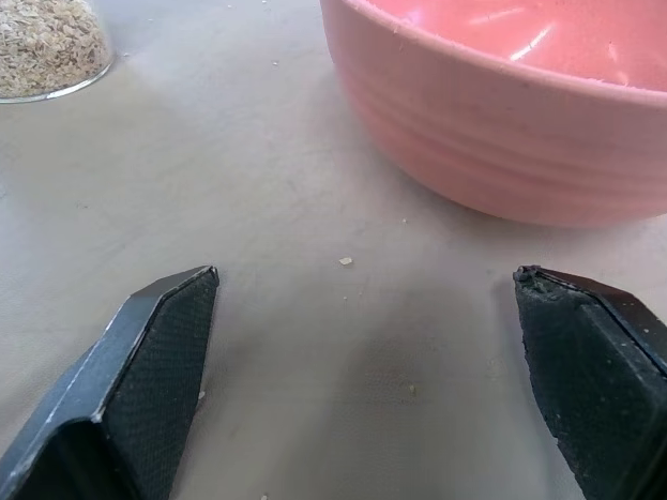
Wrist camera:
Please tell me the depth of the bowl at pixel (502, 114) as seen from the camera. Around 8 cm.
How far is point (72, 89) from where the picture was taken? Around 16 cm.
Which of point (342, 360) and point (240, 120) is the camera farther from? Point (240, 120).
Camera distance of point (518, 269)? Around 11 cm.
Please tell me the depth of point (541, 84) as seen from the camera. Around 7 cm.
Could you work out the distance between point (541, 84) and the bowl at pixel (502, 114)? Around 1 cm.
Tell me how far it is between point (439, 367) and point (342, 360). Around 2 cm.
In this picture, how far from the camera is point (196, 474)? Around 8 cm.
